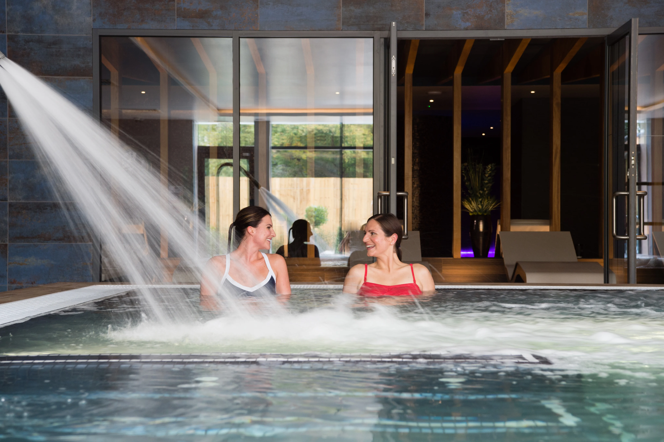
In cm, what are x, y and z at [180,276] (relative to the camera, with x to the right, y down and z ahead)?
(-135, 50, 506)

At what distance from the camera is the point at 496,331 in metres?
2.10

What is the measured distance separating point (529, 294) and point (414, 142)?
747cm

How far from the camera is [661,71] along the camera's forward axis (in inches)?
188

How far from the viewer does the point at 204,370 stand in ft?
4.60

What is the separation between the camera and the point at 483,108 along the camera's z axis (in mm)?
10766

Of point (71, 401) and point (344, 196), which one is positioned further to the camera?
point (344, 196)

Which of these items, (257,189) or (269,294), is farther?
(257,189)

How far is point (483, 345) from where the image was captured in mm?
1853

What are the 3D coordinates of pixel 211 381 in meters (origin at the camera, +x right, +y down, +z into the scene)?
(-0.28, 0.37, 1.31)

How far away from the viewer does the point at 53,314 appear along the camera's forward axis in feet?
7.48

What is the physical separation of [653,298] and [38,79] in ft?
15.4

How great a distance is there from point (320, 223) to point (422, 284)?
194 cm

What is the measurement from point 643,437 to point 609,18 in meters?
4.49

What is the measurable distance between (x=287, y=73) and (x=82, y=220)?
2122 millimetres

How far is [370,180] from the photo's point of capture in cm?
488

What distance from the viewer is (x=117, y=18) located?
468 cm

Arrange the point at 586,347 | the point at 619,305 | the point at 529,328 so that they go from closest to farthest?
the point at 586,347
the point at 529,328
the point at 619,305

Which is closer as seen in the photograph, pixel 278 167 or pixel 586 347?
pixel 586 347

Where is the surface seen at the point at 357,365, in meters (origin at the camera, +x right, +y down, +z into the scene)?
(0.07, 0.37, 1.46)

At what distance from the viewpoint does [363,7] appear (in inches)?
183

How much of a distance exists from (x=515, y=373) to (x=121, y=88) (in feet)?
14.4

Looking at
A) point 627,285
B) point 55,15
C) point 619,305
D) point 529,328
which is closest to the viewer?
point 529,328
